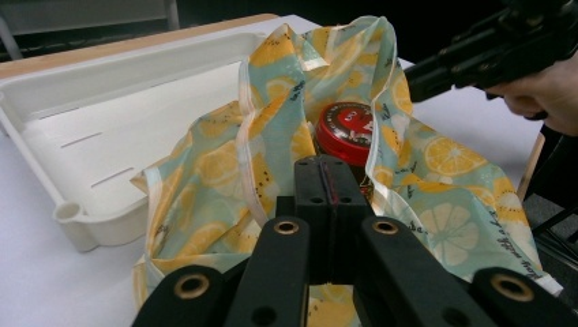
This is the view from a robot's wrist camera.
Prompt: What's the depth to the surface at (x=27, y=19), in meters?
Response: Around 1.27 meters.

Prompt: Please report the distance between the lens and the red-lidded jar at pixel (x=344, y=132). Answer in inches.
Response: Around 9 inches.

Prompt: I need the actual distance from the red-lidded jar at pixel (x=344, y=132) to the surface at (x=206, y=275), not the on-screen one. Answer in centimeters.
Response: Around 18 centimeters.

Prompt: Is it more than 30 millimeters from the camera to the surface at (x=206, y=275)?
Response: Yes.

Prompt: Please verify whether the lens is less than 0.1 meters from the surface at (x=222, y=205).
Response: No.

